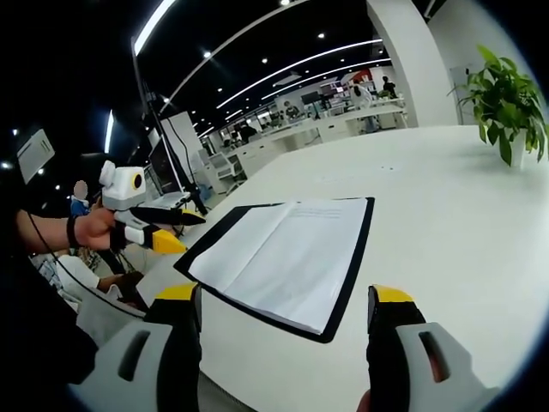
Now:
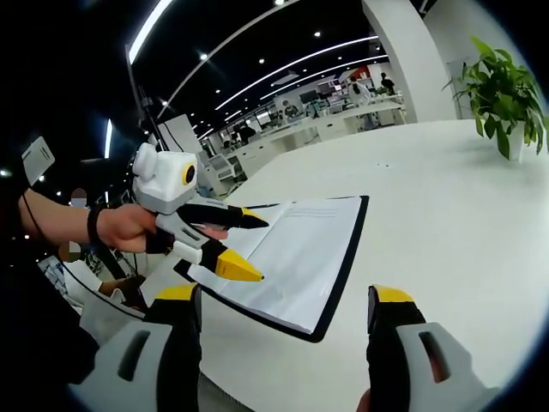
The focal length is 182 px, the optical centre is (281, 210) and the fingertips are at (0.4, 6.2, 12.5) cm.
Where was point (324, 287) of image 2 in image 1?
[333, 289]
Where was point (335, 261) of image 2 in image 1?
[343, 261]
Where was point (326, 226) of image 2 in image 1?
[332, 226]
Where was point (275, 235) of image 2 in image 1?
[281, 235]
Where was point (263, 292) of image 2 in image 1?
[270, 292]
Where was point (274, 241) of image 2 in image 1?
[280, 241]
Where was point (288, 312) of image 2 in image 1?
[297, 313]
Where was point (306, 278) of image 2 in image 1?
[314, 278]
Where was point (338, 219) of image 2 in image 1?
[344, 219]
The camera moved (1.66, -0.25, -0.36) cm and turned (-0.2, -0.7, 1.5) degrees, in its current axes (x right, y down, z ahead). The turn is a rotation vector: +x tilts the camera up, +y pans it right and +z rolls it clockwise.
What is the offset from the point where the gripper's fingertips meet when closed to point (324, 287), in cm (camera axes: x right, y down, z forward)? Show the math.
Match in image 1: (333, 289)
Lens distortion: too large to triangulate
Depth by eye ≈ 22.5 cm
Right of the camera ≈ 5.8 cm
Down from the camera ≈ 10.5 cm
Offset = (right, down, depth) - fingertips = (5.8, 10.5, 22.5) - (0.4, 6.2, 12.5) = (5.4, 4.3, 10.0) cm
Would the fingertips close on that exact spot? no
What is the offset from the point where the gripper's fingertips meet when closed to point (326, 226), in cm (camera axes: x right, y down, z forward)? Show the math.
Match in image 1: (332, 226)
Lens distortion: small
Without the rotation = (332, 226) rotated by (0.2, 0.7, -1.5) degrees = (335, 224)
Shift in x = 335 - 326 = 9 px, too small to triangulate
Depth by eye ≈ 34.3 cm
Right of the camera ≈ 8.7 cm
Down from the camera ≈ 3.1 cm
Offset = (right, down, depth) - fingertips = (8.7, 3.1, 34.3) - (0.4, 6.2, 12.5) = (8.3, -3.1, 21.8) cm
Would the fingertips close on that exact spot? no
